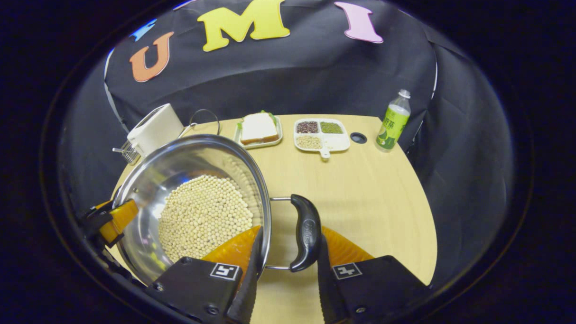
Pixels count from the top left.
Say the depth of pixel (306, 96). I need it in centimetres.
It's roughly 61.5 centimetres from the lens.
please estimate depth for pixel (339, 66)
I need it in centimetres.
Its depth is about 48.8 centimetres.
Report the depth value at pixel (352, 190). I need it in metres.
Roughly 0.320 metres.
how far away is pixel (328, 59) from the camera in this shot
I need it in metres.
That's 0.465 metres.
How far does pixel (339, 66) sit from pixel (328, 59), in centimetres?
Estimated: 6.2 centimetres.
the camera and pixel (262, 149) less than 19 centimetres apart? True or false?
false
